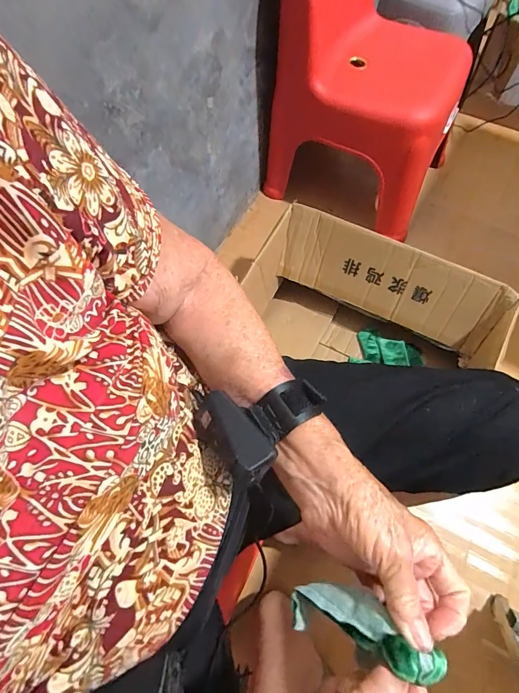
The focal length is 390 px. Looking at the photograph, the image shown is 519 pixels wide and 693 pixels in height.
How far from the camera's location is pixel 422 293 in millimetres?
742

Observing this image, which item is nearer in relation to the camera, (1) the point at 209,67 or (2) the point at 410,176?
(1) the point at 209,67

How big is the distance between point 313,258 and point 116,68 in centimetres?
46.0

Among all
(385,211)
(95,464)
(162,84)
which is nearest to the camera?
(95,464)

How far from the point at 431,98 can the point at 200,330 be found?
3.529ft

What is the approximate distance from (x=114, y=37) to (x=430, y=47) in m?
0.80

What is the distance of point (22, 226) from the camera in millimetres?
173

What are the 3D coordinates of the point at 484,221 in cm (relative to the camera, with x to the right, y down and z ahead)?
(62.8, -34.7, 100.9)

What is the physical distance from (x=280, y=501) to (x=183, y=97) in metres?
0.67

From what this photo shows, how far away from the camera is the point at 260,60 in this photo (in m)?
0.85

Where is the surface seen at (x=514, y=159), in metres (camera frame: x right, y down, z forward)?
(0.748, -0.548, 1.050)

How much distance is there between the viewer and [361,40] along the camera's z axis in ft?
3.25

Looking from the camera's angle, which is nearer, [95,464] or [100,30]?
[95,464]

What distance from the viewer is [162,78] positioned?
612 mm

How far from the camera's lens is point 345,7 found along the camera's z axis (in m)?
0.92

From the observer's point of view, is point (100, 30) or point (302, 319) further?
point (302, 319)

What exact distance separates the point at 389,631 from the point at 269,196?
3.492 ft

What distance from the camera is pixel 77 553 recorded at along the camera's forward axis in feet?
0.72

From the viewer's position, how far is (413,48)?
3.083 ft

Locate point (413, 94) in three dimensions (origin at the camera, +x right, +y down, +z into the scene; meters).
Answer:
(0.442, -0.713, 1.037)

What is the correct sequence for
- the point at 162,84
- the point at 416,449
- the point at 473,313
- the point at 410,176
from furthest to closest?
the point at 410,176
the point at 473,313
the point at 162,84
the point at 416,449

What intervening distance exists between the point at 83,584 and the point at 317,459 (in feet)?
0.52

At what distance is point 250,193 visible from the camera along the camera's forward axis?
3.514 ft
